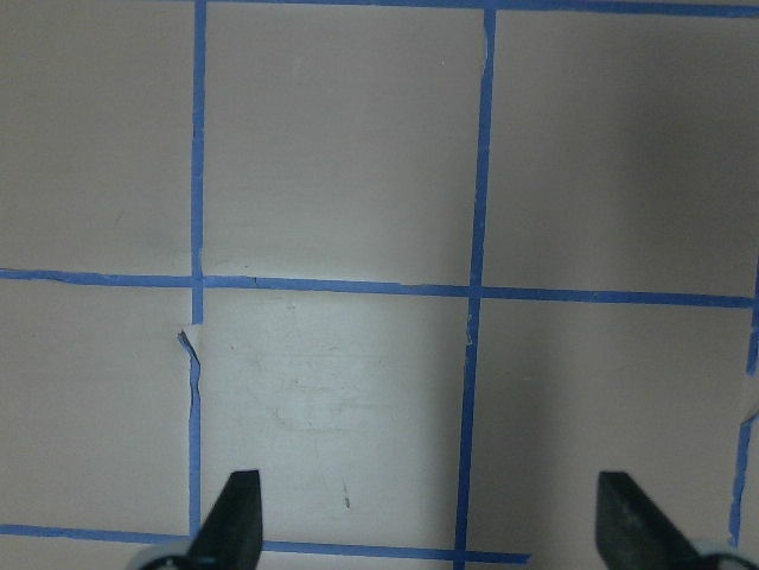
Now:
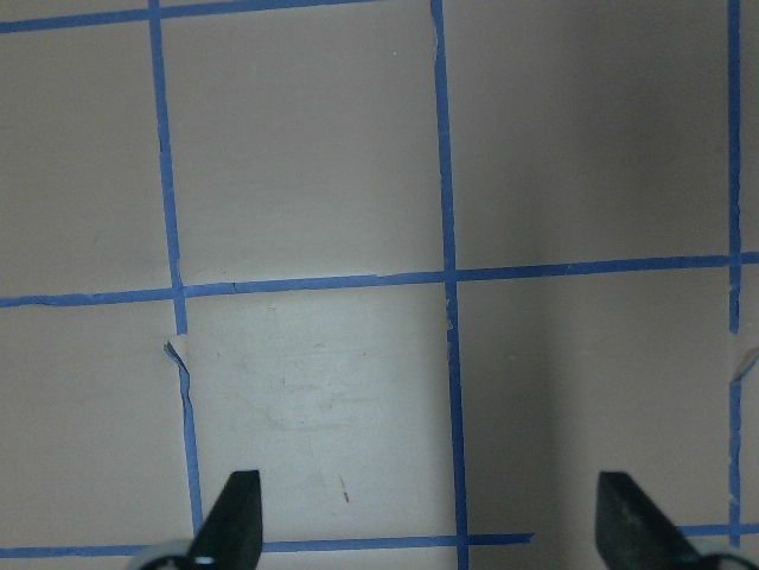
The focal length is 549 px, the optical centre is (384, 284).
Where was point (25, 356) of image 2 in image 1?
[33, 331]
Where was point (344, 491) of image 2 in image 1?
[346, 496]
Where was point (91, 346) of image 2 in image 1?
[103, 327]
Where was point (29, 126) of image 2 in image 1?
[59, 96]
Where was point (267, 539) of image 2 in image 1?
[266, 538]
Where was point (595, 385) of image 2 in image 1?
[608, 414]
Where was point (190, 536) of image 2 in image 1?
[187, 529]
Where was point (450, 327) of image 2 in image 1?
[469, 342]
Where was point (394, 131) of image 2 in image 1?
[433, 140]
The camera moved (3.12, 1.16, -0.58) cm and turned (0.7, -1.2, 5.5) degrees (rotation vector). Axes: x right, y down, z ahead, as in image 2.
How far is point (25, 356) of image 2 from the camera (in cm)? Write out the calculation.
Match in image 1: (33, 331)
Lens distortion: small
Corrected for the turn = (33, 331) rotated by (-0.7, 1.2, -5.5) degrees = (55, 370)
Shift in x = 55 - 25 = 30 px
Pixels from centre = 55 - 384 = -329 px
Depth = (focal length * move right - pixels from centre * move ahead) / shift = (549 * 3.12 - (-329) * (-0.58)) / 30 = (1712.88 - 190.82) / 30 = 1522.06 / 30 = 50.7 cm
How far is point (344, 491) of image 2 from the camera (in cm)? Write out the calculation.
Match in image 1: (346, 496)
Lens distortion: small
Corrected for the turn = (346, 496) rotated by (-0.7, 1.2, -5.5) degrees = (378, 506)
Shift in x = 378 - 344 = 34 px
Pixels from centre = 378 - 384 = -6 px
Depth = (focal length * move right - pixels from centre * move ahead) / shift = (549 * 3.12 - (-6) * (-0.58)) / 34 = (1712.88 - 3.48) / 34 = 1709.4 / 34 = 50.3 cm
